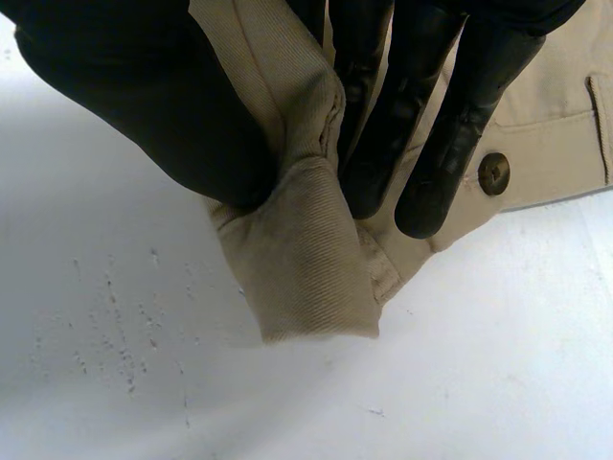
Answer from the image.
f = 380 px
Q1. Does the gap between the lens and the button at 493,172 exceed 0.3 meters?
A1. No.

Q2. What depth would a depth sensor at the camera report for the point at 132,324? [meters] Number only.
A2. 0.108

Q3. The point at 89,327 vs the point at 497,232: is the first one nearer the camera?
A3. Yes.

